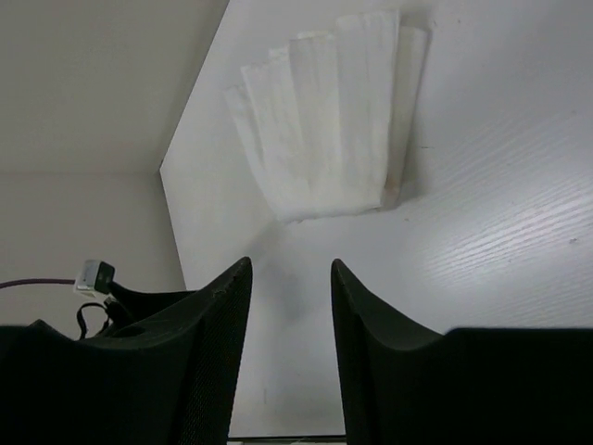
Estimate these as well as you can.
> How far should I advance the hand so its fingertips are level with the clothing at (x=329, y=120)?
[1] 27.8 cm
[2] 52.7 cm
1
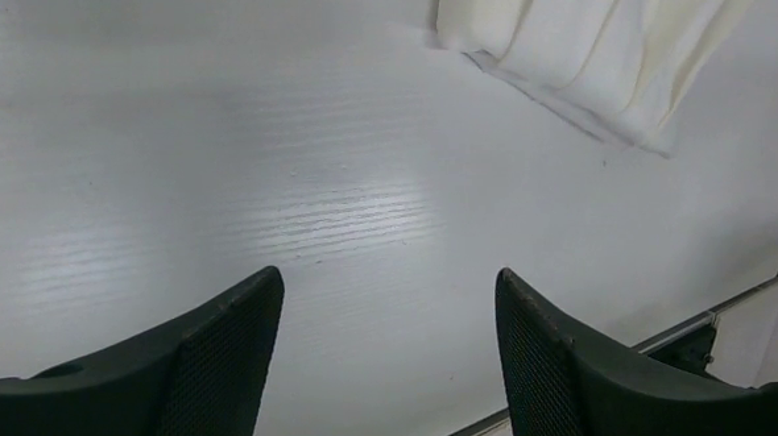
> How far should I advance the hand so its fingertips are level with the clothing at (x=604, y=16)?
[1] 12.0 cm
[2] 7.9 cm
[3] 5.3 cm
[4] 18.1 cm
4
